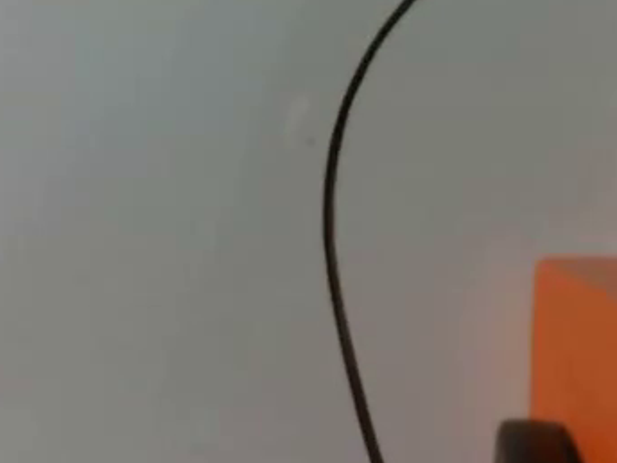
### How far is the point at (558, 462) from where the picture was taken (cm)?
10.2 centimeters

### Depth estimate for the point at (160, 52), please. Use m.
0.137 meters

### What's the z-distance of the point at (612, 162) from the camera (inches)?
5.3 inches

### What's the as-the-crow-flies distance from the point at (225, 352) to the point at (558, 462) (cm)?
5.0 centimeters

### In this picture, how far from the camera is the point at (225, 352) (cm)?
13.9 centimeters

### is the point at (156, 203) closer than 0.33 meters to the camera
yes

